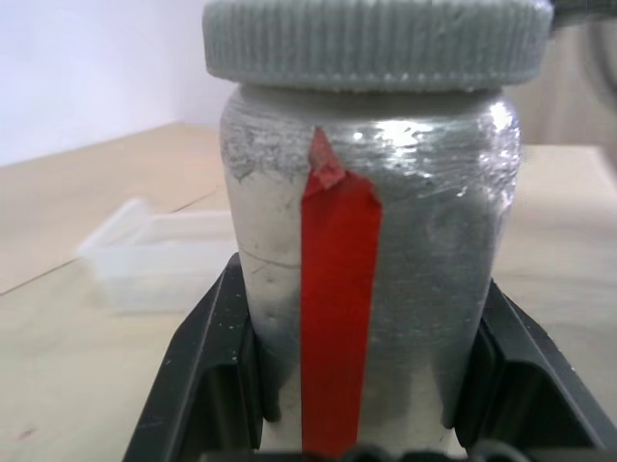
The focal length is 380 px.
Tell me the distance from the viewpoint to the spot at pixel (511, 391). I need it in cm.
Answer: 6.0 cm
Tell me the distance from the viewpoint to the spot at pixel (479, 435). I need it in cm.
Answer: 6.6 cm
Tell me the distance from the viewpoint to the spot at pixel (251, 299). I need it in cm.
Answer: 6.4 cm
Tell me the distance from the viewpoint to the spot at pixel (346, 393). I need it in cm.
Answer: 6.1 cm
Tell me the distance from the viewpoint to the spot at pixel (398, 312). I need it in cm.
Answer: 5.6 cm
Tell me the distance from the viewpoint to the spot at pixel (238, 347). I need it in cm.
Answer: 6.0 cm
